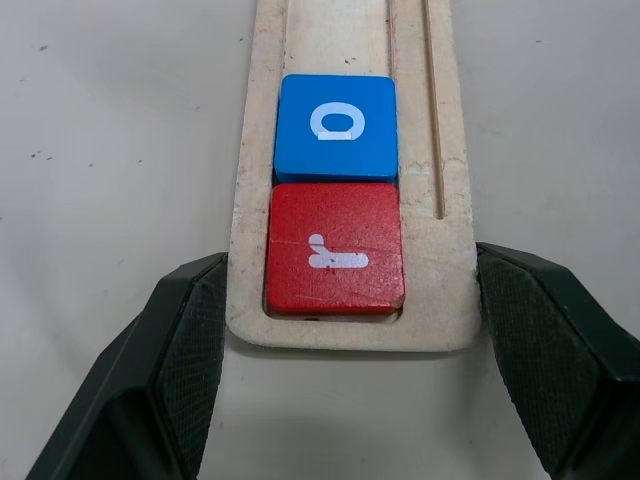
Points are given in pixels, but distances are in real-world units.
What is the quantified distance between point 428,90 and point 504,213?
42 millimetres

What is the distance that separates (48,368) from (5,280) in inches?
1.09

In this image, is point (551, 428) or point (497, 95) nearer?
point (551, 428)

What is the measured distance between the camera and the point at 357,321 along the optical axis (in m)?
0.090

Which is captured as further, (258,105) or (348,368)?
(258,105)

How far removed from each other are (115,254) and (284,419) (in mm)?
60

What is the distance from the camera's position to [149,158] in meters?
0.109

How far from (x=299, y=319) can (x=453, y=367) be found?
0.036m

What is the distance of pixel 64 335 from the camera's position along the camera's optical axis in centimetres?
9.5

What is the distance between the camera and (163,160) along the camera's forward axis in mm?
109

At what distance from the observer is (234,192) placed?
0.342 feet

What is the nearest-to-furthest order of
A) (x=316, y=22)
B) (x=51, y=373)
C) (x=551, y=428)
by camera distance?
(x=551, y=428)
(x=51, y=373)
(x=316, y=22)

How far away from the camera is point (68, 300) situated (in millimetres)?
98

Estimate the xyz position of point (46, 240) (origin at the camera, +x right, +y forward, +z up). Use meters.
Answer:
(-0.073, 0.104, 0.000)

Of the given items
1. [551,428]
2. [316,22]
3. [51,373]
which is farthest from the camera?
[316,22]

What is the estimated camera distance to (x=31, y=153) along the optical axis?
11.3cm

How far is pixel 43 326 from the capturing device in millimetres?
96

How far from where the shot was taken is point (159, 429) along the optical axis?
0.205ft

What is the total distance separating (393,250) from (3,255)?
0.102 meters

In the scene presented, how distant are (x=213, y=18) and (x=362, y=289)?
100mm

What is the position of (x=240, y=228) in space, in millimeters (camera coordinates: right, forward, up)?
(-20, 97, 3)

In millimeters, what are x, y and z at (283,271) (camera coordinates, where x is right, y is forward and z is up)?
(-8, 91, -7)
